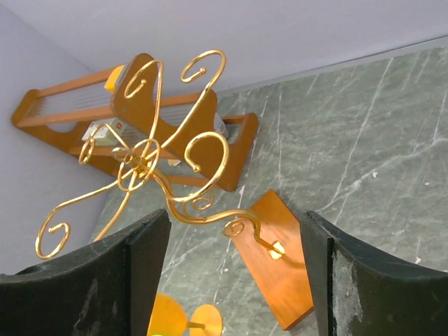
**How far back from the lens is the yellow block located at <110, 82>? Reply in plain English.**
The camera sees the yellow block located at <110, 82> at a depth of 17.7 in.

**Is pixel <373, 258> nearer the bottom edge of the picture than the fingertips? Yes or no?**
Yes.

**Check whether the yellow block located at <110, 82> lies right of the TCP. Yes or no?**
no

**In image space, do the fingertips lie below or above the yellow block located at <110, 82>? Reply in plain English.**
The fingertips appear below the yellow block located at <110, 82> in the picture.

